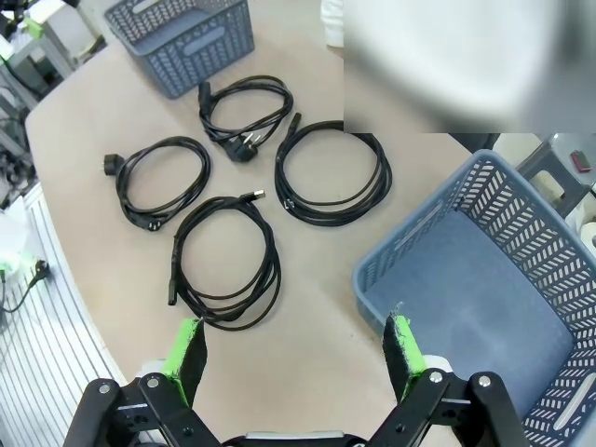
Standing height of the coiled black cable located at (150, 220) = 1.3 inches.
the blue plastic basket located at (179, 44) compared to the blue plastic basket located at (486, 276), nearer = The blue plastic basket located at (486, 276).
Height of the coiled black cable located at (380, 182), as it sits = 0.7 inches.
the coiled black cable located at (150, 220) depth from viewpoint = 17.7 inches.
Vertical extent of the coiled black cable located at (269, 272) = 0.9 inches.
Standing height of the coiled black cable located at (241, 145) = 1.5 inches.
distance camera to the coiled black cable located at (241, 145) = 18.6 inches.
